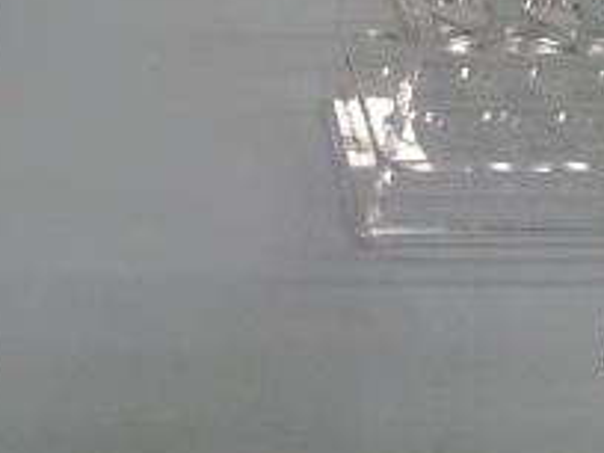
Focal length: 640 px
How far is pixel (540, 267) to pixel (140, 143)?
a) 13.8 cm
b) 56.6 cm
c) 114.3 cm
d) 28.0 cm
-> a)
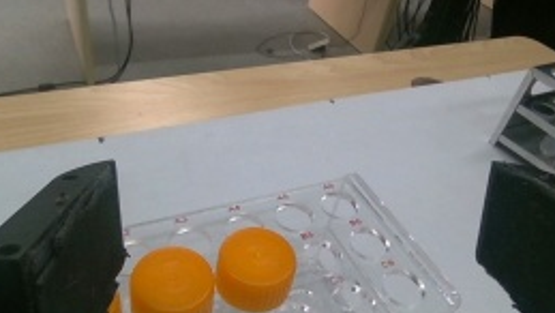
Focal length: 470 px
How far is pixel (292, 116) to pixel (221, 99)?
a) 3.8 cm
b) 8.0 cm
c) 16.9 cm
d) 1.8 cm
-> b)
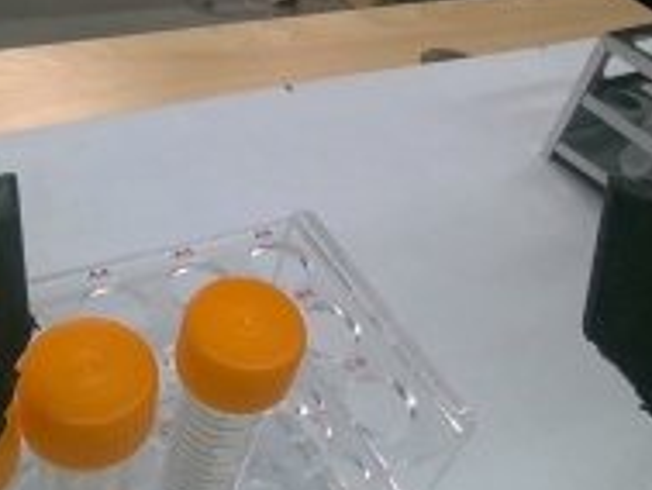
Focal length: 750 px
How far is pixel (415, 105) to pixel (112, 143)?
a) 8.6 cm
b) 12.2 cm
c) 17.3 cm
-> c)
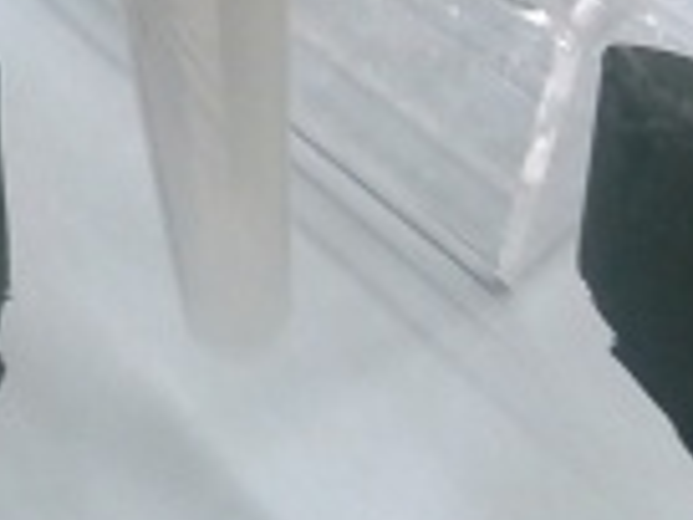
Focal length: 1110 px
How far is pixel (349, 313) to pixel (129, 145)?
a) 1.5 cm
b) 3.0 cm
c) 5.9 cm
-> c)
